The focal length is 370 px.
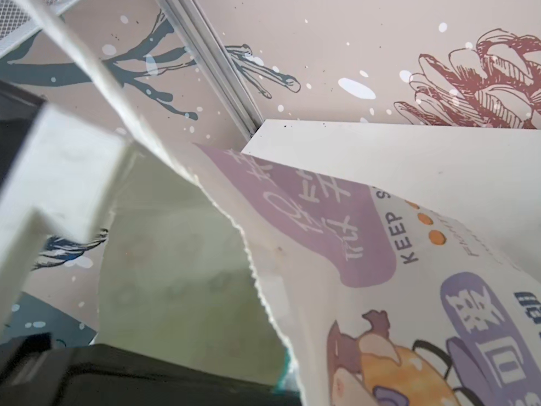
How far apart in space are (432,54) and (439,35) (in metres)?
0.03

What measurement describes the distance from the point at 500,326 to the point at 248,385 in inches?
4.23

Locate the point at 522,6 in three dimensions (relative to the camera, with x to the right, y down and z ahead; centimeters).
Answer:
(26.4, -19.3, 36.0)

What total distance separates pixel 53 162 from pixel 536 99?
1.620 ft

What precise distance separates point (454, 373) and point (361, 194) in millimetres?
82

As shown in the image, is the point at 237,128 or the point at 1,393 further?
the point at 237,128

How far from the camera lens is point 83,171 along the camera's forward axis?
0.352ft

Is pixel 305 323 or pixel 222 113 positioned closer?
pixel 305 323

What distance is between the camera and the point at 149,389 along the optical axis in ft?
0.41

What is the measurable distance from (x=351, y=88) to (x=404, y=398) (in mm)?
535

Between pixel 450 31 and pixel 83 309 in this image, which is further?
pixel 83 309

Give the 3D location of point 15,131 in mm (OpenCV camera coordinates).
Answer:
(-61, -16, 102)

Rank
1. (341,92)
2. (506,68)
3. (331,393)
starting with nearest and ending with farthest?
(331,393), (506,68), (341,92)

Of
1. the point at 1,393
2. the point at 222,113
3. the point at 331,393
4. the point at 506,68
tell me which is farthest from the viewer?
the point at 222,113

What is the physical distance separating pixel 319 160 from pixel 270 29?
0.21 metres

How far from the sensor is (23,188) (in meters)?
0.10

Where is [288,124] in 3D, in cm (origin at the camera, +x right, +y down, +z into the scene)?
(3.9, -13.7, 70.6)

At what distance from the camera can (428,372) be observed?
0.12 metres

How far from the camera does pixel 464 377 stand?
121 mm

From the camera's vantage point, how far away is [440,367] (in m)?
0.12

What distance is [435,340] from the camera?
0.13 meters

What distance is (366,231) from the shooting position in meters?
0.15

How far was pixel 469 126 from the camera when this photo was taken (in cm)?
48.9
